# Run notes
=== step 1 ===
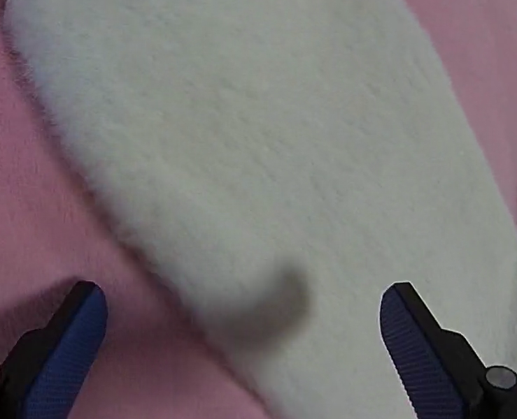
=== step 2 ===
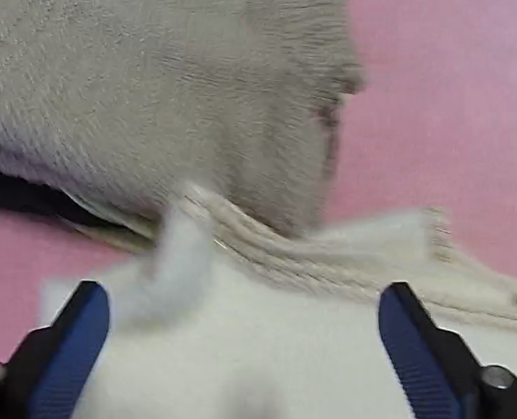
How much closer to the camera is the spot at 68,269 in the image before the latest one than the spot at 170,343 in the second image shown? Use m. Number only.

0.087

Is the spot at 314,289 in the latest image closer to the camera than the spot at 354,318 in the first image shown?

No.

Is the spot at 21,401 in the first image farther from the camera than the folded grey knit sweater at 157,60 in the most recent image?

No.

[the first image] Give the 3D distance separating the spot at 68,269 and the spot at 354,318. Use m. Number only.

0.099

